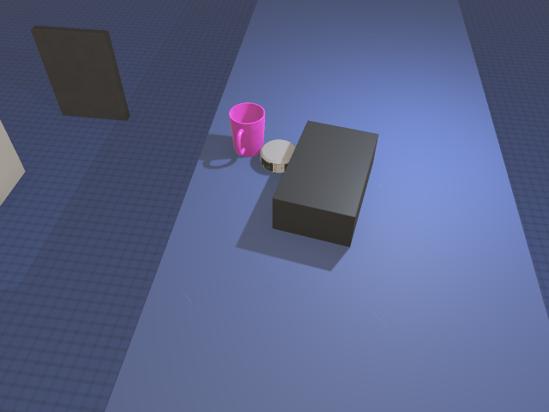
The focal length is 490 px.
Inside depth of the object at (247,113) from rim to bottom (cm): 9.4
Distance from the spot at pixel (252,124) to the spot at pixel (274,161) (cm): 9.6
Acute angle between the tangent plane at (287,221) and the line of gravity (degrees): 0
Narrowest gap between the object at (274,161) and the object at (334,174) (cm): 0.6
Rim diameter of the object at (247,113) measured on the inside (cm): 7.5
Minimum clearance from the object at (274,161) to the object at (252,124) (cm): 0.9
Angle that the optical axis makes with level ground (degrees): 46
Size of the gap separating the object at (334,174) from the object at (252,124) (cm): 9.3
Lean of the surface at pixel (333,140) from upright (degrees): 90
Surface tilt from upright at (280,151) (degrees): 90
